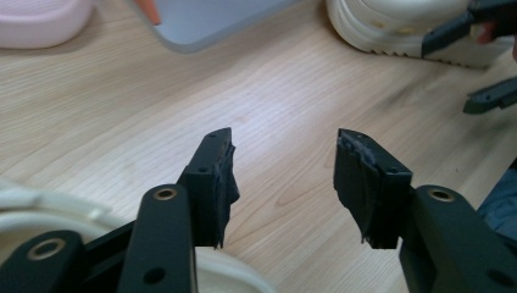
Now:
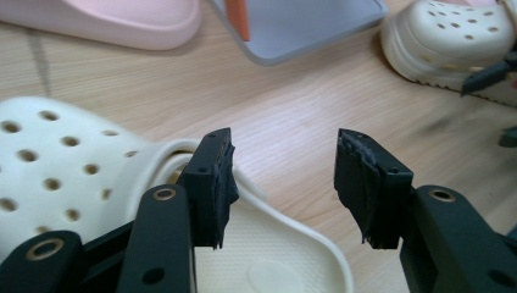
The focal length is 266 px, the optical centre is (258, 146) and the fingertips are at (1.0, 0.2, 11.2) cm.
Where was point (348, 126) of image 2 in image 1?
[293, 114]
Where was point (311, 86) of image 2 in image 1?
[246, 71]
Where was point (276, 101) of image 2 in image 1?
[202, 96]
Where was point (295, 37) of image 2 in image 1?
[221, 13]
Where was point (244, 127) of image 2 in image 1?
[162, 133]
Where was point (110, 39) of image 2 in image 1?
out of view
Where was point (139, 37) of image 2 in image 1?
[3, 32]
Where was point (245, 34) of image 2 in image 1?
[155, 16]
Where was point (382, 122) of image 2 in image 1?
[334, 104]
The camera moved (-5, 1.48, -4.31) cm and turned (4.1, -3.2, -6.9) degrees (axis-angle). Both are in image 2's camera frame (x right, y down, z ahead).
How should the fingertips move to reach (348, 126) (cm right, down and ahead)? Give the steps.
Same point in image 1: (293, 114)
Lens distortion: small
Without the rotation = (293, 114) rotated by (-4.1, 3.2, 6.9) degrees = (310, 138)
Parallax in x = 310 − 348 = -38 px
Pixels from centre = 310 − 258 = 52 px
Depth = (focal length × move right − pixels from centre × move ahead) ÷ parallax = (266 × (-5) − 52 × (-4.31)) ÷ (-38) = (-1330 − (-224.12)) ÷ (-38) = -1105.88 ÷ (-38) = 29.1 cm
Right of the camera = (x − centre x) × depth ÷ focal length = (348 − 258) × 29.1 ÷ 266 = 9.8 cm
Down from the camera = (y − centre y) × depth ÷ focal length = (126 − 146) × 29.1 ÷ 266 = -2.2 cm
From the fingertips = (right, down, depth) − fingertips = (9.8, -2.2, 29.1) − (1.0, 0.2, 11.2) = (8.8, -2.4, 17.9) cm
Between the fingers? no
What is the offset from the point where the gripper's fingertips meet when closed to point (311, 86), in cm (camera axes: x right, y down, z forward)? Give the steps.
Same point in image 1: (246, 71)
Lens distortion: small
Without the rotation = (246, 71) rotated by (-4.1, 3.2, 6.9) degrees = (269, 91)
Parallax in x = 269 − 311 = -42 px
Pixels from centre = 269 − 258 = 11 px
Depth = (focal length × move right − pixels from centre × move ahead) ÷ parallax = (266 × (-5) − 11 × (-4.31)) ÷ (-42) = (-1330 − (-47.41)) ÷ (-42) = -1282.59 ÷ (-42) = 30.5 cm
Right of the camera = (x − centre x) × depth ÷ focal length = (311 − 258) × 30.5 ÷ 266 = 6.1 cm
Down from the camera = (y − centre y) × depth ÷ focal length = (86 − 146) × 30.5 ÷ 266 = -6.9 cm
From the fingertips = (right, down, depth) − fingertips = (6.1, -6.9, 30.5) − (1.0, 0.2, 11.2) = (5.1, -7.1, 19.3) cm
Between the fingers? no
